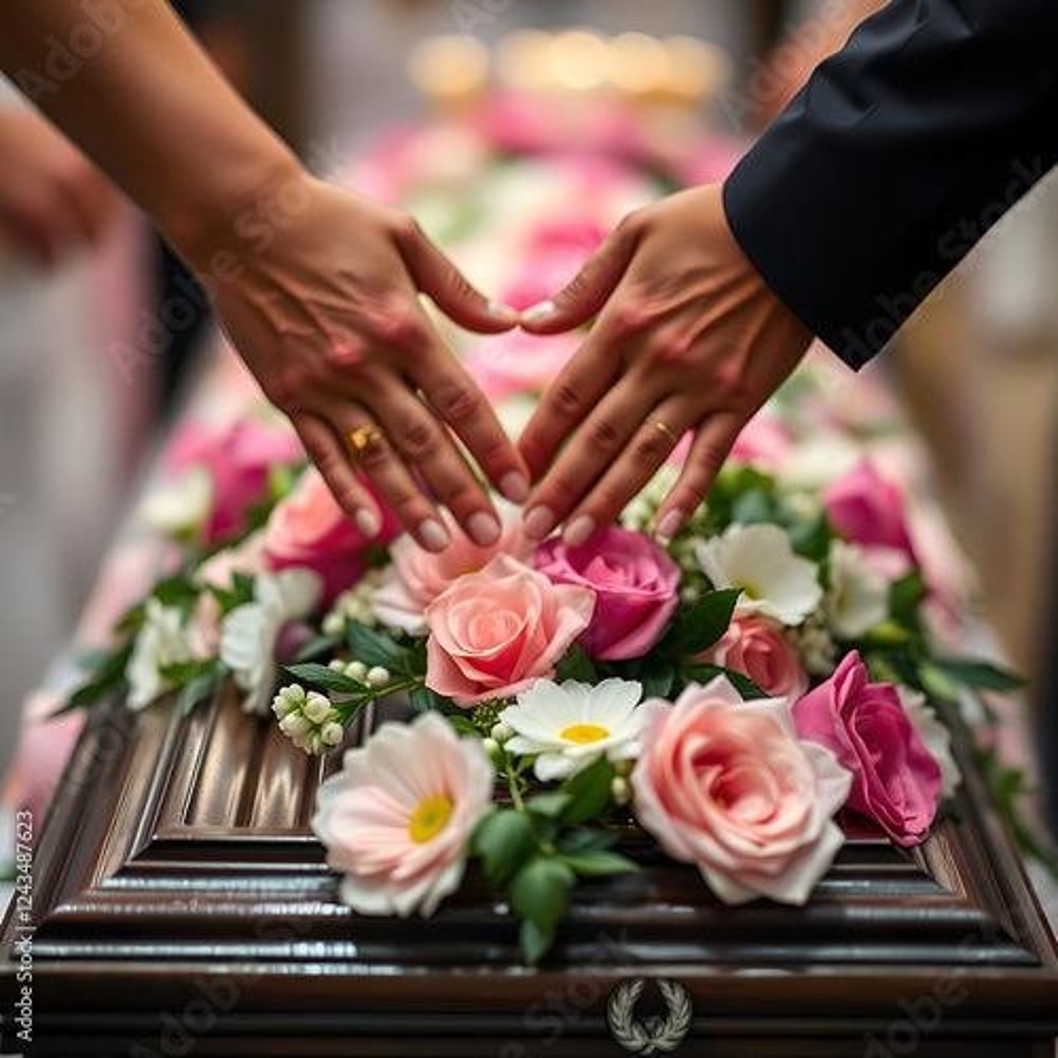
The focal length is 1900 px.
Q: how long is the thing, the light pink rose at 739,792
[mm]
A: 100 mm.
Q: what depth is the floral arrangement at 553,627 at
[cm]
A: 83.9 cm.
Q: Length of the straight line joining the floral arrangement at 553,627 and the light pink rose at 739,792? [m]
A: 0.114 m.
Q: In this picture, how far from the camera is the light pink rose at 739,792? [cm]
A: 78.5 cm.
